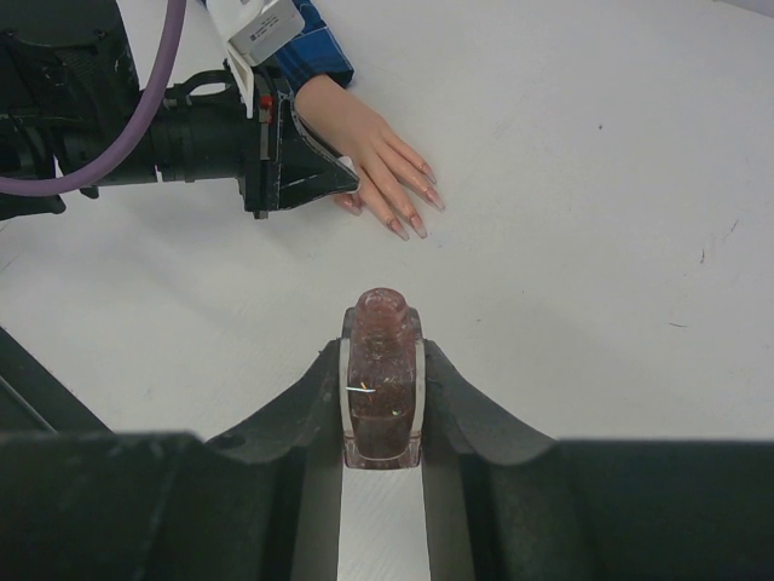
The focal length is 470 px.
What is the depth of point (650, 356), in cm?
37.3
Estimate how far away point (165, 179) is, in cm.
32.0
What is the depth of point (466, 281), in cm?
41.3
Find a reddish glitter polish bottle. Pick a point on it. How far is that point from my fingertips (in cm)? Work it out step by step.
Where the fingertips would meet: at (384, 351), depth ≈ 14.9 cm
Reddish glitter polish bottle: at (385, 333), depth ≈ 11.7 cm
Forward = object depth - fingertip depth = 11.7 - 14.9 = -3.2 cm
Right of the fingertips ≈ 0.0 cm
Down from the fingertips ≈ -0.8 cm
Distance = √(forward² + right² + down²) = √((-3.2)² + 0.0² + (-0.8)²) = 3.3 cm
